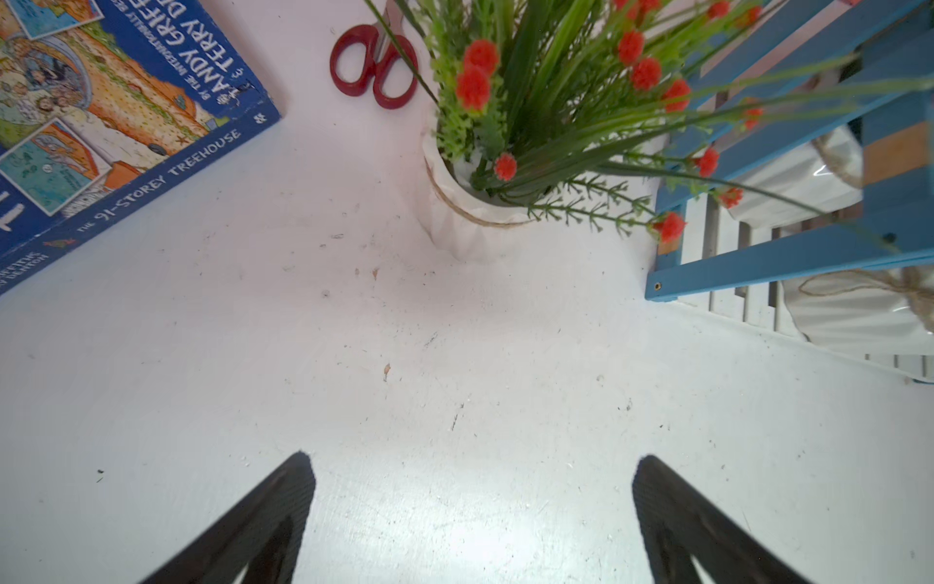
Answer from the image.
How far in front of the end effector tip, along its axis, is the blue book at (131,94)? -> About 6.2 inches
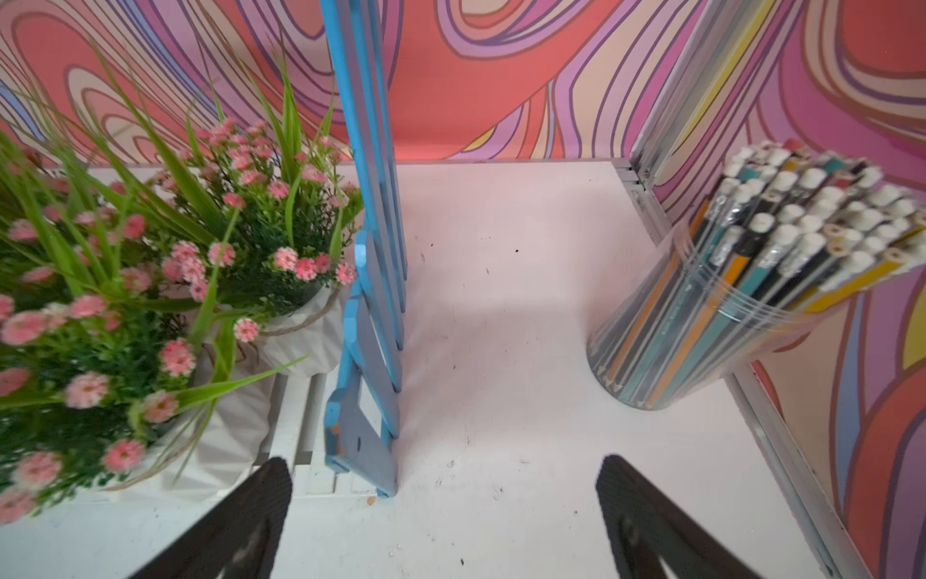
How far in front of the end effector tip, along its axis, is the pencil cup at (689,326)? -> About 4.2 inches
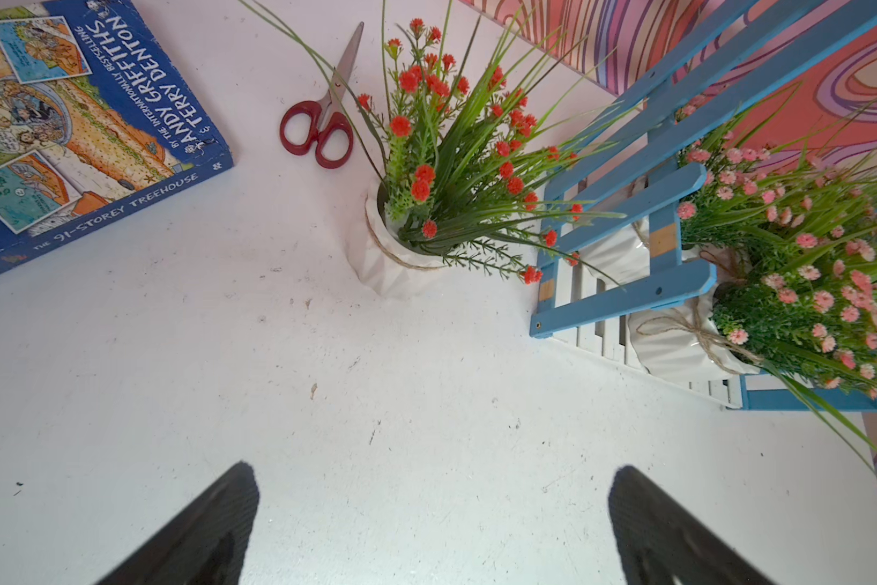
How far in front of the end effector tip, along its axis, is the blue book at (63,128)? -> About 7.5 inches
